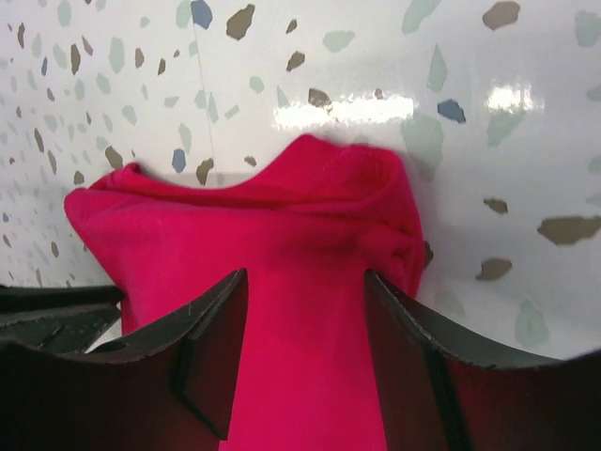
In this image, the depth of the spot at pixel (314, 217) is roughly 16 centimeters.
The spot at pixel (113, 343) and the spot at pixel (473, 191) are 13 centimeters apart.
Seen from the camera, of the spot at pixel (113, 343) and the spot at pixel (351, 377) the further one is the spot at pixel (351, 377).
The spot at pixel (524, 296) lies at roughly 14 centimeters from the camera.
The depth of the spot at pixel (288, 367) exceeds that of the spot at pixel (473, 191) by 5 centimeters.
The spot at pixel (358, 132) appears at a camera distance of 15 centimeters.
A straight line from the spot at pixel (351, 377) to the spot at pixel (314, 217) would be 8 centimeters long.
